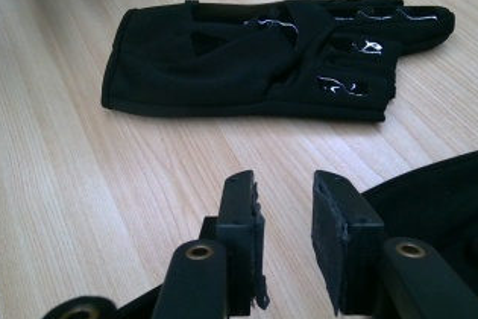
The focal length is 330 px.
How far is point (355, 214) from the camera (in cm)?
7.7
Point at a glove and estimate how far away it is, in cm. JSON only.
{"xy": [295, 56], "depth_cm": 20.3}
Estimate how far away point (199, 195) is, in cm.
19.0
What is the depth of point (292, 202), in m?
0.182
